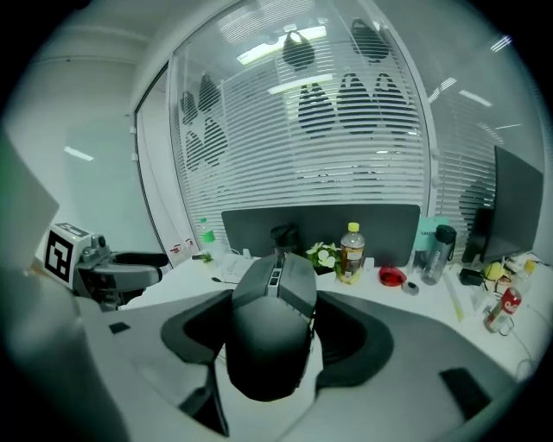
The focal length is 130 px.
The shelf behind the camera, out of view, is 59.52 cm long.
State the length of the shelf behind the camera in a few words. 59.52 cm
The dark grey computer mouse near 269,332 closer than the spot at pixel 267,106? Return JSON. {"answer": true}
Distance from the dark grey computer mouse near 269,332 to the spot at pixel 293,331? Answer in cm. Return JSON. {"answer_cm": 1.5}
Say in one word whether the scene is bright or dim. Bright
If I'm looking through this camera, how far away is the spot at pixel 219,253? Answer in cm. Return JSON. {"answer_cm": 72.5}
I'd like to know the distance between the spot at pixel 219,252 and the spot at pixel 333,213. Answer in cm. Return JSON. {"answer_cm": 65.0}
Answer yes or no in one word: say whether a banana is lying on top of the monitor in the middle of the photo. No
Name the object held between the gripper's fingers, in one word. Mouse
